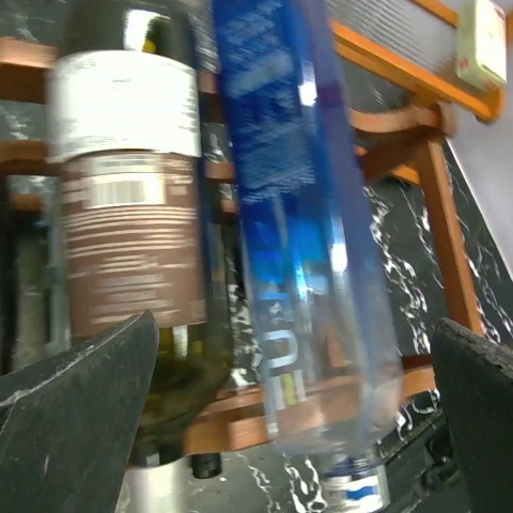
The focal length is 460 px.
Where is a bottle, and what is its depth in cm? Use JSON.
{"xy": [316, 291], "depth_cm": 24.0}
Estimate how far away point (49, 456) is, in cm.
8.0
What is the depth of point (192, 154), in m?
0.218
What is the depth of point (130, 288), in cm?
19.5
